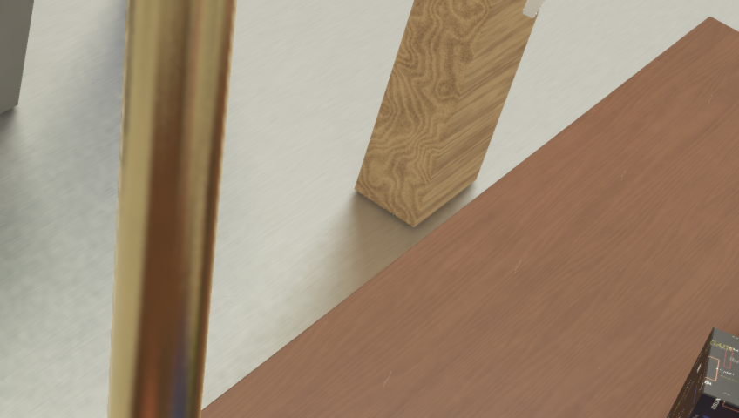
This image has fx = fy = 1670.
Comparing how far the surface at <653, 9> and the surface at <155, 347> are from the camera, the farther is the surface at <653, 9>.
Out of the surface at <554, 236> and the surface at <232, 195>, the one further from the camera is the surface at <232, 195>.
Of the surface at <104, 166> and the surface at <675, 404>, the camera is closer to the surface at <675, 404>.
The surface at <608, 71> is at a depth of 10 feet.
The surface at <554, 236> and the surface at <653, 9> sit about 6 feet from each other.
